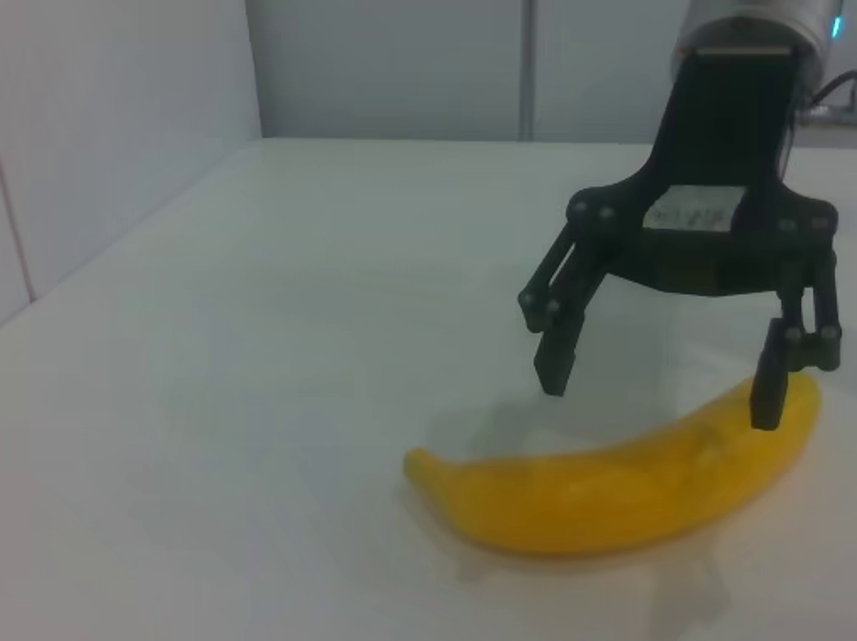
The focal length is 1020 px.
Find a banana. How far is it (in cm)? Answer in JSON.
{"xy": [606, 498], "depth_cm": 38.0}
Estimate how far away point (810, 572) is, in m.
0.369
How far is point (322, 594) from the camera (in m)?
0.378
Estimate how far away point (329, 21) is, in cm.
88.7
